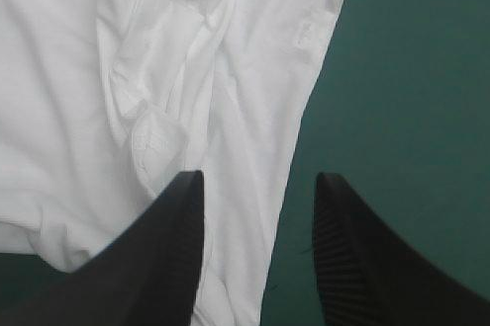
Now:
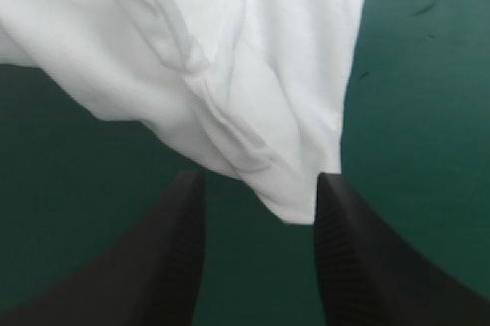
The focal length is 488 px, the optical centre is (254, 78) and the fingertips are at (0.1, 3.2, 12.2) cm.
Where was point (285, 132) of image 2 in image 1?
[227, 320]
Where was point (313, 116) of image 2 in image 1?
[243, 312]
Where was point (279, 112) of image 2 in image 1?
[225, 308]
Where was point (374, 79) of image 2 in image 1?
[279, 290]
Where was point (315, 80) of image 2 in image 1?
[246, 290]
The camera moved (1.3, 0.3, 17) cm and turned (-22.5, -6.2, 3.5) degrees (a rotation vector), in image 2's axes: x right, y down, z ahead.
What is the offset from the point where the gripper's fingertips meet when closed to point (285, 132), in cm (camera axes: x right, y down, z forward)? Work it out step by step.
In image 1: (227, 320)
Lens distortion: small, but the point shifts too little to triangulate reliably
Depth by eye ≈ 16.0 cm
Right of the camera = (x - centre x) × depth / focal length = (285 - 254) × 16.0 / 488 = 1.0 cm
Down from the camera = (y - centre y) × depth / focal length = (132 - 78) × 16.0 / 488 = 1.8 cm
Offset = (right, down, depth) - fingertips = (1.0, 1.8, 16.0) - (0.1, 3.2, 12.2) = (0.9, -1.4, 3.8) cm
Between the fingers? no
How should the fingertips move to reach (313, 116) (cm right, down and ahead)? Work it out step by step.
In image 1: (243, 312)
Lens distortion: small, but the point shifts too little to triangulate reliably
Depth by eye ≈ 17.7 cm
Right of the camera = (x - centre x) × depth / focal length = (313 - 254) × 17.7 / 488 = 2.1 cm
Down from the camera = (y - centre y) × depth / focal length = (116 - 78) × 17.7 / 488 = 1.4 cm
Offset = (right, down, depth) - fingertips = (2.1, 1.4, 17.7) - (0.1, 3.2, 12.2) = (2.0, -1.8, 5.5) cm
Between the fingers? no
